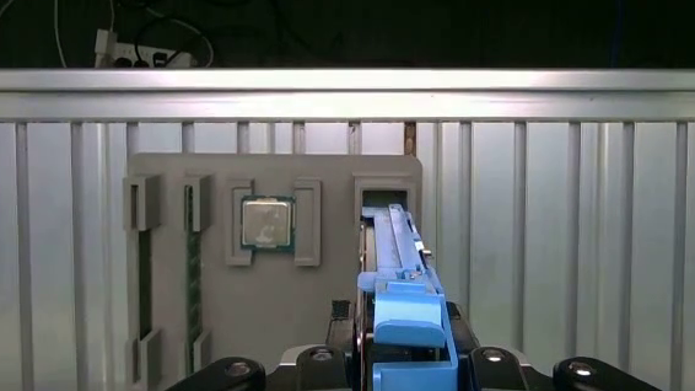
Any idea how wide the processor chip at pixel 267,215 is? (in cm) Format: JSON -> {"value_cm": 3.3}
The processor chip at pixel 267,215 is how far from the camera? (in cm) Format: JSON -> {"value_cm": 32.8}
